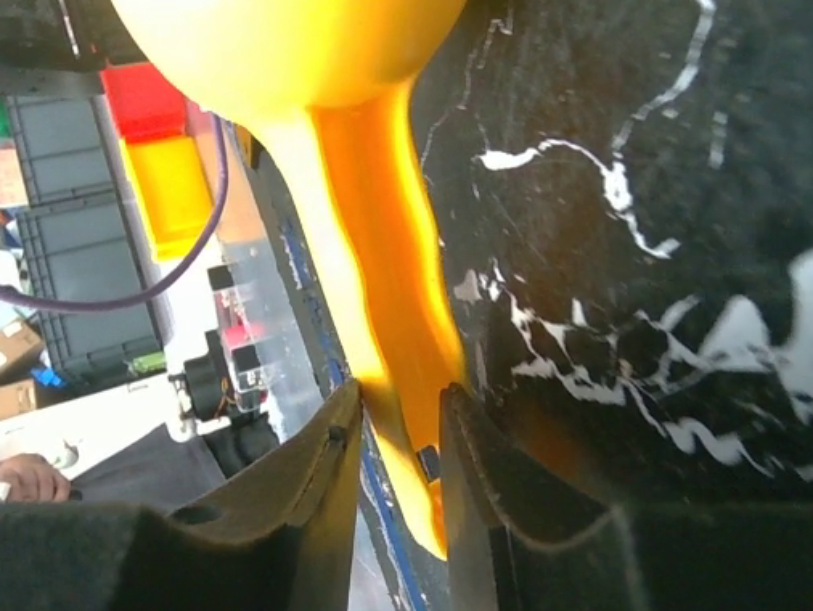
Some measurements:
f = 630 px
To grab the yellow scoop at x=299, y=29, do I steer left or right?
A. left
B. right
A
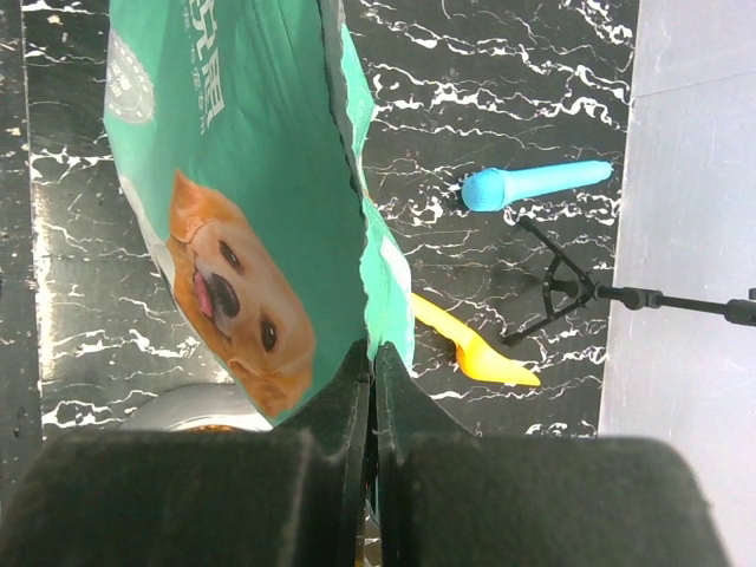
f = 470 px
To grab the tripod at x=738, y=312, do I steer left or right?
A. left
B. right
B
